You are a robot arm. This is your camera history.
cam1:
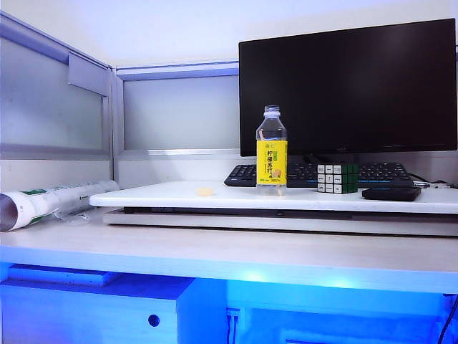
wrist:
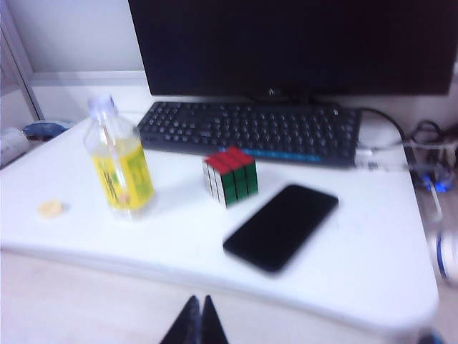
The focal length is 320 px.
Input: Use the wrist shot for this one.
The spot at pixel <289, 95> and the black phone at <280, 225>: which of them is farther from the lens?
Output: The spot at pixel <289, 95>.
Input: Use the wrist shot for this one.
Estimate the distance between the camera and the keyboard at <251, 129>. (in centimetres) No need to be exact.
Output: 61 centimeters.
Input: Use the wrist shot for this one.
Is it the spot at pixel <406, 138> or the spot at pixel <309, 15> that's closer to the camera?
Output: The spot at pixel <309, 15>.
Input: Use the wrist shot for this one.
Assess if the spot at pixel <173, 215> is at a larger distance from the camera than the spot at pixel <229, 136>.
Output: No.
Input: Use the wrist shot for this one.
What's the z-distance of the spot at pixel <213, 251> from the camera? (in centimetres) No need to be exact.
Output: 39 centimeters.
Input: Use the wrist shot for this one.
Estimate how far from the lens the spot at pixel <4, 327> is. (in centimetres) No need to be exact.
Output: 40 centimeters.
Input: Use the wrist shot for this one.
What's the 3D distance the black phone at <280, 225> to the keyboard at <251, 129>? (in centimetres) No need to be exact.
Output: 25 centimeters.
